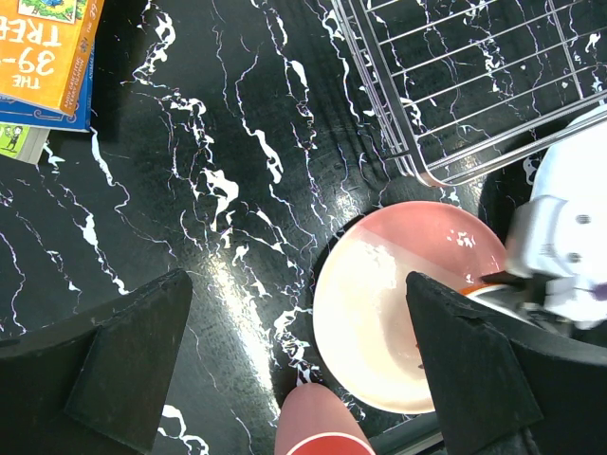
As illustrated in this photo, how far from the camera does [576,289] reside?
18.8cm

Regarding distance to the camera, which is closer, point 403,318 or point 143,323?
point 143,323

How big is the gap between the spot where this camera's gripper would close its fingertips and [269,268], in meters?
0.206

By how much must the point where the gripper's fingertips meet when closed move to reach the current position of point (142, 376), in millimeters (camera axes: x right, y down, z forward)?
(-44, 22, -45)

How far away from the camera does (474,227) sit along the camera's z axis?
1.181 feet

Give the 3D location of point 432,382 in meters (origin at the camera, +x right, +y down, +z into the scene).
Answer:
(0.042, 0.050, 0.120)

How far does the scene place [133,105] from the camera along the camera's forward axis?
0.330 metres

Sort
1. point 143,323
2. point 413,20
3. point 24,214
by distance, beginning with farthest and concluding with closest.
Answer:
point 413,20, point 24,214, point 143,323

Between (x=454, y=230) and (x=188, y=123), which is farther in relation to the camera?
(x=454, y=230)

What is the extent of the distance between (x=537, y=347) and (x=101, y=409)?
9.5 cm

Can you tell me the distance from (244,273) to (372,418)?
0.646 ft

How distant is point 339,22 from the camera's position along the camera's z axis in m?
0.345

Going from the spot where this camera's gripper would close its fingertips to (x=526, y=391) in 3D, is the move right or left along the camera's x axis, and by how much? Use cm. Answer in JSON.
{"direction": "right", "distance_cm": 4.5}

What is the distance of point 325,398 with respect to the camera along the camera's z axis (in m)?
0.323

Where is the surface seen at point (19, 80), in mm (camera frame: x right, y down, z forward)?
(-210, -111, 269)

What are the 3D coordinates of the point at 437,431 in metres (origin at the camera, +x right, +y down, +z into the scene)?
(0.142, 0.215, 0.392)

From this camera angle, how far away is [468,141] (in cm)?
36.6

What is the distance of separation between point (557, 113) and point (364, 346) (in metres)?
0.307

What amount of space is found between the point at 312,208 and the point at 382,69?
0.144 metres

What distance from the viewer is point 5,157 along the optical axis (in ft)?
1.053

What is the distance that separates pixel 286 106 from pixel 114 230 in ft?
0.640

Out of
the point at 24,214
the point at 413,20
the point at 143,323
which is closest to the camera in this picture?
the point at 143,323

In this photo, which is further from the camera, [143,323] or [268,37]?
[268,37]

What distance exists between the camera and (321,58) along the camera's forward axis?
0.346m

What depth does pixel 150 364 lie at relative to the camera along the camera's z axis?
0.357 feet

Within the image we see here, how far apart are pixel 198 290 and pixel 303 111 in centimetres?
19.4

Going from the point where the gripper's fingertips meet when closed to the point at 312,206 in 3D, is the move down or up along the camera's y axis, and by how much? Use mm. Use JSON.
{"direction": "up", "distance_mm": 43}
